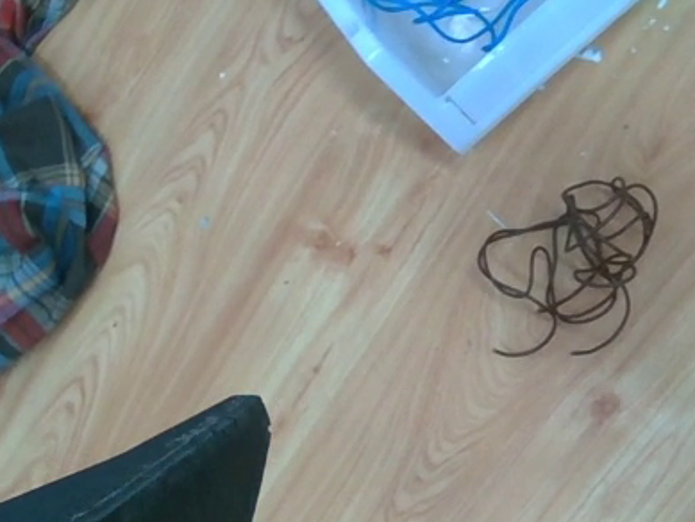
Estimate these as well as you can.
What's the depth to the spot at pixel (515, 440)?
A: 15.0 inches B: 3.2 inches C: 7.0 inches
Answer: A
Which is further off, the spot at pixel (361, 177) or the spot at pixel (619, 133)?
A: the spot at pixel (361, 177) B: the spot at pixel (619, 133)
Answer: A
Give an estimate of the distance between the spot at pixel (242, 303) and the spot at pixel (619, 133).
A: 4.8 inches B: 2.5 inches C: 8.9 inches
Answer: C
Camera distance of the spot at pixel (681, 195)?
A: 21.5 inches B: 13.8 inches
Answer: B
Guess how far the spot at pixel (181, 106) is from the lens.
A: 8.6 inches B: 18.6 inches C: 40.5 inches
Answer: B
What distance separates the spot at pixel (242, 303) from the camera?
A: 35.2 inches B: 17.8 inches
Answer: B
How far is the spot at pixel (499, 18) from where the picture was taken?
A: 33.3 inches B: 15.2 inches C: 3.2 inches D: 7.0 inches
Answer: B
